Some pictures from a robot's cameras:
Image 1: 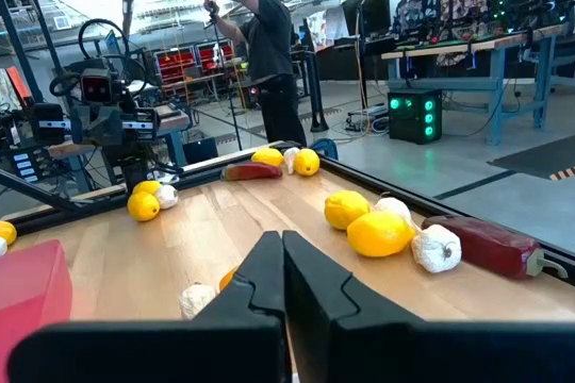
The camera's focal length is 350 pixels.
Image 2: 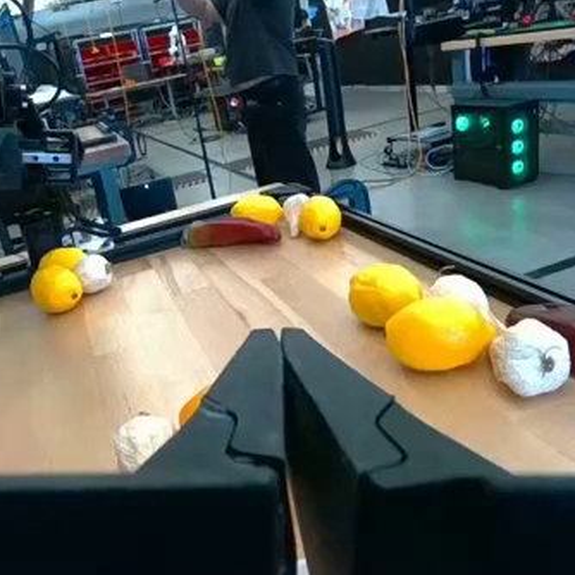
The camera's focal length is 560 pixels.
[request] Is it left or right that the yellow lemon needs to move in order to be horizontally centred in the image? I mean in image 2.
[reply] right
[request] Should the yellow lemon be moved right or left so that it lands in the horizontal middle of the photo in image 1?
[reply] right
